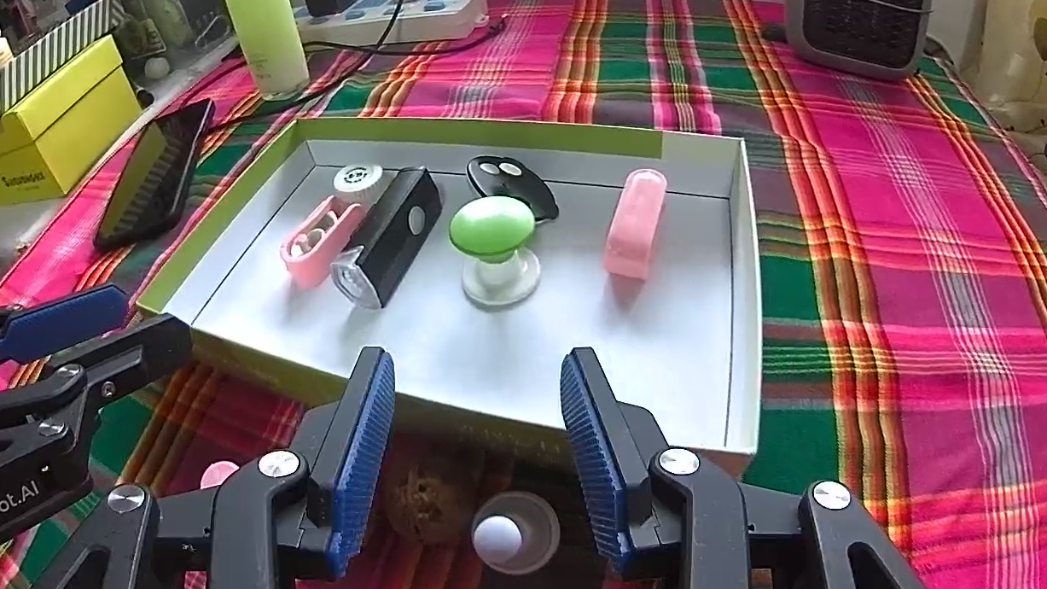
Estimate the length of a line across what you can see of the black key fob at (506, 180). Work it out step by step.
Real size ≈ 4.5 cm
Endpoints: (468, 163), (555, 203)
Size in pixels = √((555 − 468)² + (203 − 163)²) = 96 px
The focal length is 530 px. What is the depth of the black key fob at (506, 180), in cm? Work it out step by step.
Distance from the camera = focal length × real size ÷ size in pixels = 530 × 4.5 ÷ 96 = 24.8 cm
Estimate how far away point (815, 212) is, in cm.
21.6
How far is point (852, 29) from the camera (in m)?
0.28
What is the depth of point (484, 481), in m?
0.16
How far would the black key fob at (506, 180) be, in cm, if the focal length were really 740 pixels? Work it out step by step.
Distance from the camera = focal length × real size ÷ size in pixels = 740 × 4.5 ÷ 96 = 34.7 cm
